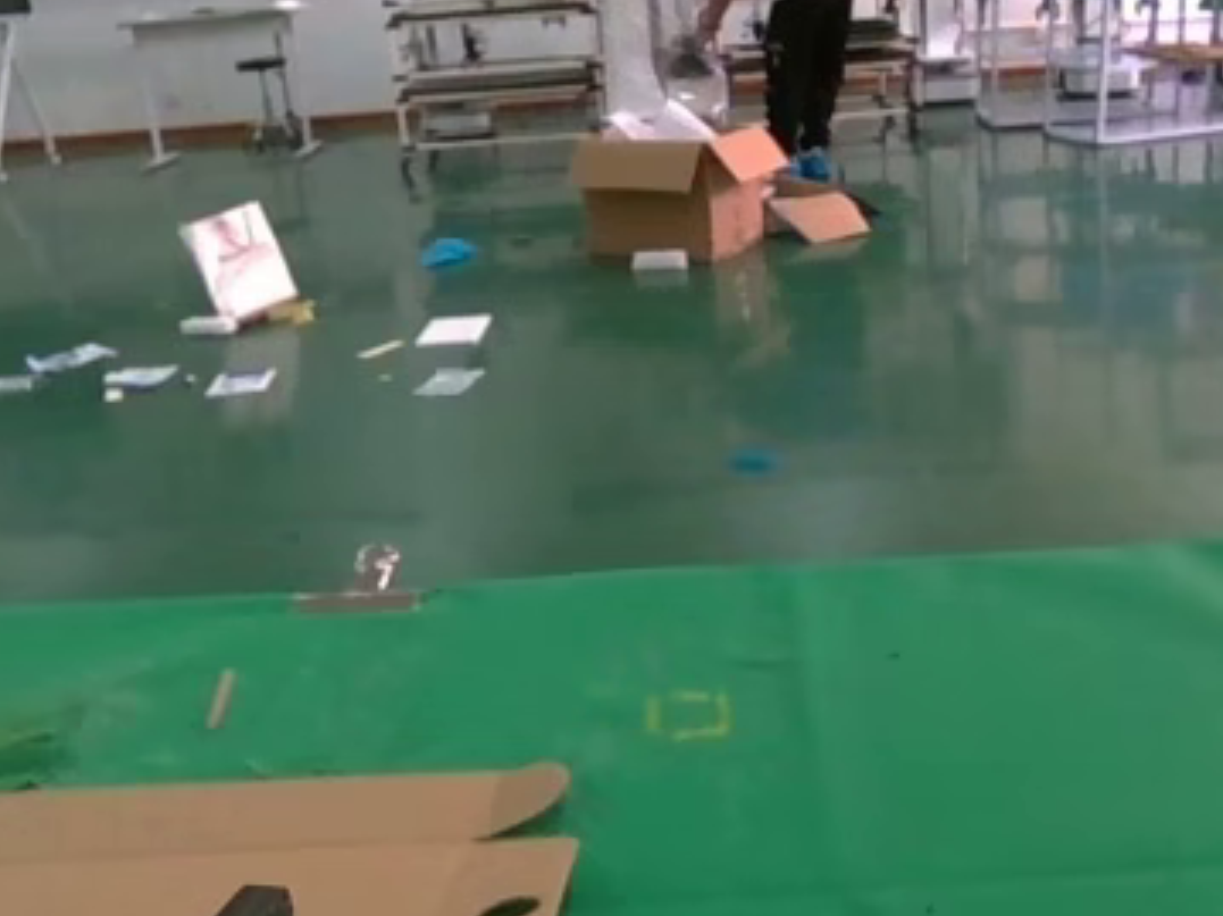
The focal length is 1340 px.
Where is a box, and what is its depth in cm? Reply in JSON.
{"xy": [655, 192], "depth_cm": 450.6}
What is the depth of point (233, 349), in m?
4.079
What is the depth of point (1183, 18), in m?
6.014
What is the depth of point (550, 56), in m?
6.968
